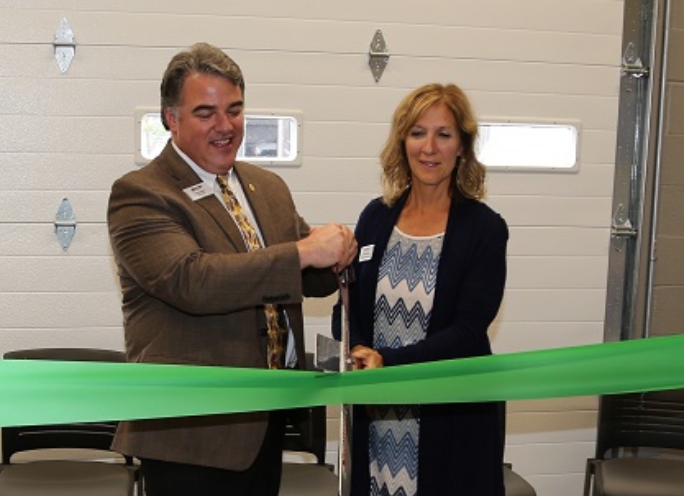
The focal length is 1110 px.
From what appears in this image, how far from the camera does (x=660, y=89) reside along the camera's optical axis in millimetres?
5903

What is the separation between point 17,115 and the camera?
5032 mm

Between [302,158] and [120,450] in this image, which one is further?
[302,158]

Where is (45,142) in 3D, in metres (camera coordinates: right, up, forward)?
(-1.36, 0.48, 5.07)

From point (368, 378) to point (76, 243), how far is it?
253 centimetres

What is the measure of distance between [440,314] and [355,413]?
408mm

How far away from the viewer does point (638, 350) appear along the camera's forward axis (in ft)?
10.3

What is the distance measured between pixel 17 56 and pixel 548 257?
109 inches

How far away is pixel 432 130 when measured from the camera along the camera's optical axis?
334 cm

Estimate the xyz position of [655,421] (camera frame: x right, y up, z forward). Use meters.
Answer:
(1.46, -0.82, 5.31)

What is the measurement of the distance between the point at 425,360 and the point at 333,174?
2.33m

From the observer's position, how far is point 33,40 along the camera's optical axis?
16.5ft

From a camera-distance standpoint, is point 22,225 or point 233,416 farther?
point 22,225

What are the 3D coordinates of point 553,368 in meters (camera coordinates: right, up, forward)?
(0.58, -0.33, 3.09)

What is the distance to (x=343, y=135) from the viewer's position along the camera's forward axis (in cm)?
546

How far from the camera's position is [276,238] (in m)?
3.29

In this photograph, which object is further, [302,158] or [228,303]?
[302,158]

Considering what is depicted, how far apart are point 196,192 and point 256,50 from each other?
94.4 inches

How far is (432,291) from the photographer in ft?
11.0

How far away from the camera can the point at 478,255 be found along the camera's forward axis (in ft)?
11.0

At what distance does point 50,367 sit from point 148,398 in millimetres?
259
